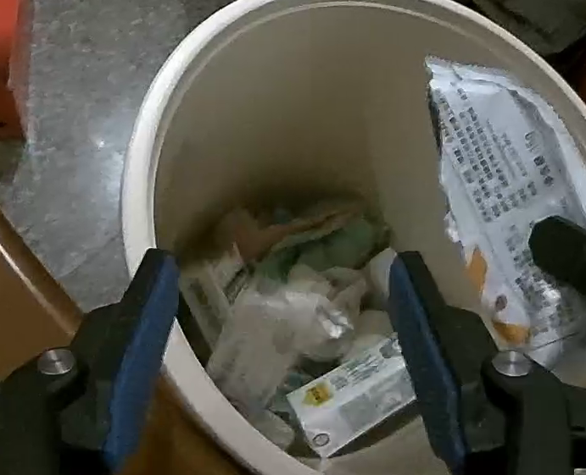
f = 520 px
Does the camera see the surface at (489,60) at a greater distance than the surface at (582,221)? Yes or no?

yes

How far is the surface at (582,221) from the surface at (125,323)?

145 millimeters

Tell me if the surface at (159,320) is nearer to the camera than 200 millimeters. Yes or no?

yes

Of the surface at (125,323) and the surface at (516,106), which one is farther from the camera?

the surface at (516,106)

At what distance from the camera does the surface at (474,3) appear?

835 millimeters

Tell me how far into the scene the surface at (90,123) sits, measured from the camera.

685 millimeters

